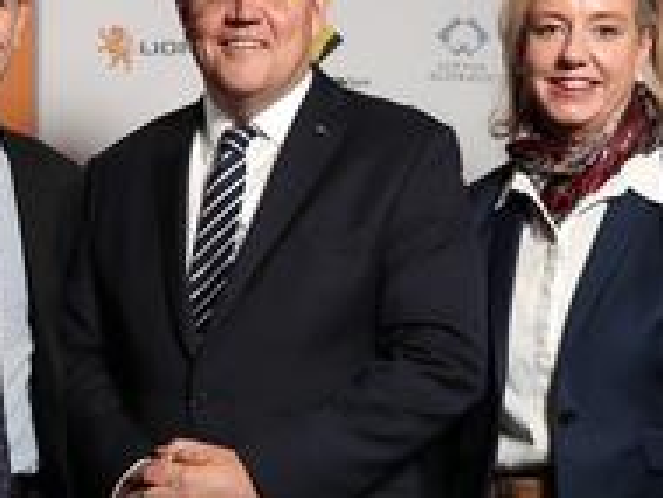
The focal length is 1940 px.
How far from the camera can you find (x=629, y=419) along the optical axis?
223 centimetres

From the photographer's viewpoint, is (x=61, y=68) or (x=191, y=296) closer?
(x=191, y=296)

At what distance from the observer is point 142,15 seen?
12.7 feet

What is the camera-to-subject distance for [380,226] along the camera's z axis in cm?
220

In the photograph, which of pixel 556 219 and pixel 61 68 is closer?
pixel 556 219

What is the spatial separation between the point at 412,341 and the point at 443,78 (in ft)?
6.35

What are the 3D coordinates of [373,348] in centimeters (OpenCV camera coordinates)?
(5, 11, 222)

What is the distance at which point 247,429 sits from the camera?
215 cm

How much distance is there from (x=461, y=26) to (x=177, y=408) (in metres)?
2.04

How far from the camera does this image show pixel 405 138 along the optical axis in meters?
2.25

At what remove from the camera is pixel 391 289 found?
2.19 m

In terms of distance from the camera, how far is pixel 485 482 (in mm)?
2279

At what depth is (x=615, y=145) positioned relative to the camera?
2300mm

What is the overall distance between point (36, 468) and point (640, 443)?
70 cm

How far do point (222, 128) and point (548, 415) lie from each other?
0.50 metres

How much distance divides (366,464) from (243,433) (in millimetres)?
137

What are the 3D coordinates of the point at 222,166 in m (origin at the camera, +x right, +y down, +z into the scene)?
(-0.13, -0.10, 2.25)

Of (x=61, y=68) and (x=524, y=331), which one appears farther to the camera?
(x=61, y=68)

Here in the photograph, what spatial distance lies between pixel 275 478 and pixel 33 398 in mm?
376

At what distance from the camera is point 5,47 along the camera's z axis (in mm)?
2337

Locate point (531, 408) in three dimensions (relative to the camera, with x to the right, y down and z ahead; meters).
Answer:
(0.22, 0.18, 2.27)
